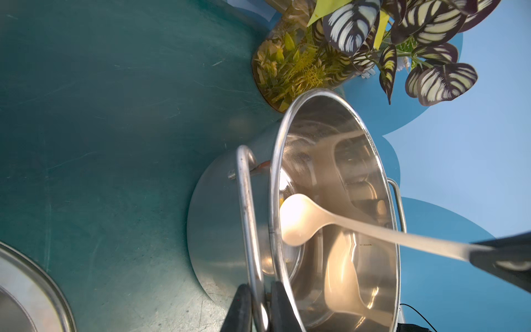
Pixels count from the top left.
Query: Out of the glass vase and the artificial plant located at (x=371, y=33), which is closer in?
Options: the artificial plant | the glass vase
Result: the artificial plant
